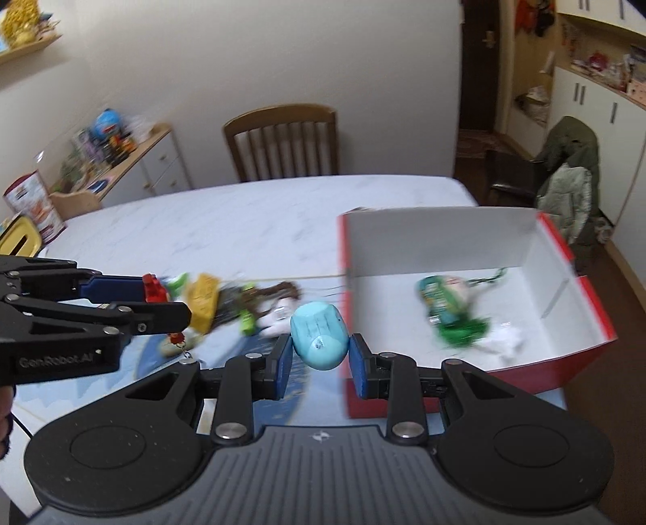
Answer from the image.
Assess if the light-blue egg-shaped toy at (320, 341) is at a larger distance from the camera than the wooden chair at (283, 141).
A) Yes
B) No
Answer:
B) No
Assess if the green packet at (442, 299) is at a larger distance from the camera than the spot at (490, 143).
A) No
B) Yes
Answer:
A) No
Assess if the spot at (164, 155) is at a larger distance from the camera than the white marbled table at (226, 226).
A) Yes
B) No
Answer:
A) Yes
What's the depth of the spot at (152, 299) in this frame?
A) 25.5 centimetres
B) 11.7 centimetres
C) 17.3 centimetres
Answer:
C) 17.3 centimetres
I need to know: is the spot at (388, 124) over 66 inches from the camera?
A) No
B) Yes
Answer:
A) No
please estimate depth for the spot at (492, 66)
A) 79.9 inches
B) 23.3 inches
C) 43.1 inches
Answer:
A) 79.9 inches
